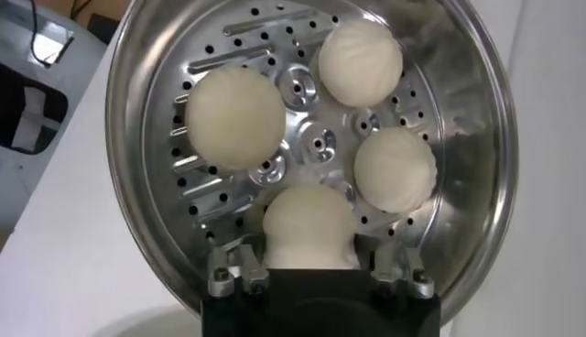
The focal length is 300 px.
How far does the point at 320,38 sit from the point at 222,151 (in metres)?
0.15

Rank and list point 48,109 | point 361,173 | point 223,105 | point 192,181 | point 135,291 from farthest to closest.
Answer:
point 48,109
point 135,291
point 361,173
point 192,181
point 223,105

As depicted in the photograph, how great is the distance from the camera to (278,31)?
0.27m

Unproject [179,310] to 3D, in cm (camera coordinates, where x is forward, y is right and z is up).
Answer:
(35.1, -13.7, -16.6)

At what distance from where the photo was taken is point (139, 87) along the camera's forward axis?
0.626ft

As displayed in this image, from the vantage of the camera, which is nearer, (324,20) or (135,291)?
(324,20)

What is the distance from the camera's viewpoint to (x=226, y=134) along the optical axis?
210 millimetres

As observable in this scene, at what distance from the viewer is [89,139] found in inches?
13.31

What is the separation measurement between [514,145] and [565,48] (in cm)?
41.1

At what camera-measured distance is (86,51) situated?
2.617 feet

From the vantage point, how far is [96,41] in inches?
32.89

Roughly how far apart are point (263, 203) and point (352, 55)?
0.469 ft

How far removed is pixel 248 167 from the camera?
9.07 inches

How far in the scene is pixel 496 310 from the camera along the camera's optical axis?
443mm

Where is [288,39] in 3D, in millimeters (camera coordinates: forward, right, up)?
(267, -7, 116)

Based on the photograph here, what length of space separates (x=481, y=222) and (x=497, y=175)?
0.131ft

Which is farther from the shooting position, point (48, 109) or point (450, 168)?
point (48, 109)

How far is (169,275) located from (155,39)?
15.8 centimetres

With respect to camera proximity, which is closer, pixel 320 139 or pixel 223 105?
pixel 223 105

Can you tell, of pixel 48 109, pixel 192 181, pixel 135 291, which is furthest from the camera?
pixel 48 109

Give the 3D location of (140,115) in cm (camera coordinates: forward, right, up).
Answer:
(19.6, -10.2, 3.5)

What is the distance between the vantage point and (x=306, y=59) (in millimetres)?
271

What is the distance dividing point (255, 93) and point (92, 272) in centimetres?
28.0
